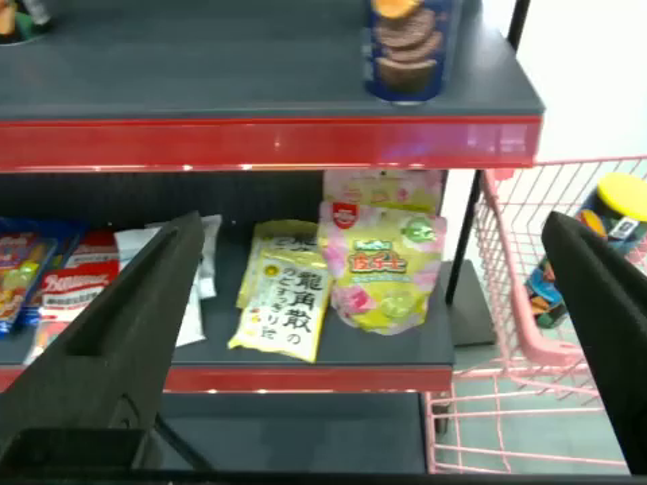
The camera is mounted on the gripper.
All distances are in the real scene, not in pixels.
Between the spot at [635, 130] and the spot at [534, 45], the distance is 86.0 cm.
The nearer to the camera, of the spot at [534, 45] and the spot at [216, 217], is the spot at [216, 217].
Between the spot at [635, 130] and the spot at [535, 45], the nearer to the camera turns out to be the spot at [635, 130].
